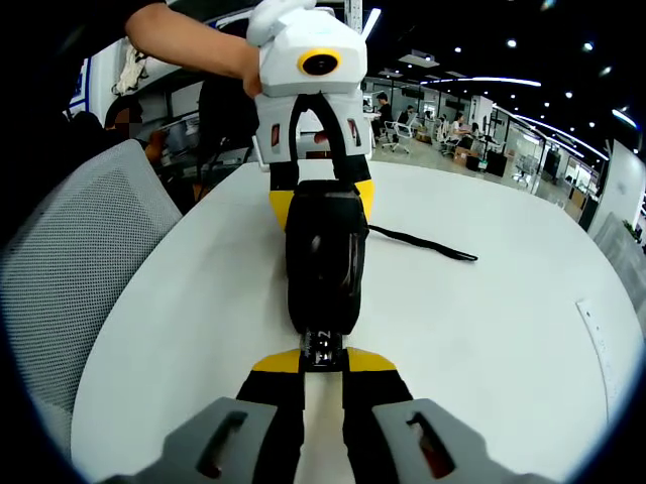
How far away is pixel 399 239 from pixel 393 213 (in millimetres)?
63

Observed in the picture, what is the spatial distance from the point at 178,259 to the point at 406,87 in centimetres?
627.0

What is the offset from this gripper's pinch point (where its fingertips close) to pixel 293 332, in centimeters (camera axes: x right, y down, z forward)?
(-2.8, -0.3, 1.6)

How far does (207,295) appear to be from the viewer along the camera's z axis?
0.16m

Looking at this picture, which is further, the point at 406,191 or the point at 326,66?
the point at 406,191

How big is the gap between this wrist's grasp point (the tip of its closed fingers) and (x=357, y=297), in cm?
4.0

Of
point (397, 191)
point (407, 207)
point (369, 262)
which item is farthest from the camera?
point (397, 191)

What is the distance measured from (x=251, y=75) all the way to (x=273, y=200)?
12.4cm

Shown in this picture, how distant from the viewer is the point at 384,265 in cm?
19.6

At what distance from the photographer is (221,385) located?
10.4 cm

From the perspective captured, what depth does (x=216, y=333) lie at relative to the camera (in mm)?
135

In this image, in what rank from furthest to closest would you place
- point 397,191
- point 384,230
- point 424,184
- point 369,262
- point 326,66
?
point 424,184
point 397,191
point 384,230
point 369,262
point 326,66

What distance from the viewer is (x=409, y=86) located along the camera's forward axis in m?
4.12

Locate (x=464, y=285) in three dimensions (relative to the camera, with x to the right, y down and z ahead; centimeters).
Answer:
(13.3, 3.5, 17.4)

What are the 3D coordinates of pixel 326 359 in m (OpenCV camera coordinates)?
(0.000, 0.063, 0.111)

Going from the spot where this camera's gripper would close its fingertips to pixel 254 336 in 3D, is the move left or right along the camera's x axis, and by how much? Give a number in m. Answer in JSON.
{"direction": "left", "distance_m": 0.055}

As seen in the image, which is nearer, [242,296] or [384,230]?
[242,296]

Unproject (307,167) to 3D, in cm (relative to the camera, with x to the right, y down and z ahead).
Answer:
(-4.1, -17.0, 42.1)

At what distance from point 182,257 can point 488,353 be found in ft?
1.01

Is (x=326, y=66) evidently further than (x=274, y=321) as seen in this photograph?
No

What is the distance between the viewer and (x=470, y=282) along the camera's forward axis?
0.18 m

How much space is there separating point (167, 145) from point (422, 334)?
63.83 inches

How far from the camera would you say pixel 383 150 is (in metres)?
3.74

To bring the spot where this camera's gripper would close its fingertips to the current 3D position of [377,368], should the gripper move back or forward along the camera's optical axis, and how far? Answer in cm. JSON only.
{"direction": "back", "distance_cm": 4.4}

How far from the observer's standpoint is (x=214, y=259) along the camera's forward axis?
0.20 meters

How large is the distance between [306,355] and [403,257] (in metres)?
0.14

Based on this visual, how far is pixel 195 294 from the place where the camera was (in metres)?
0.16
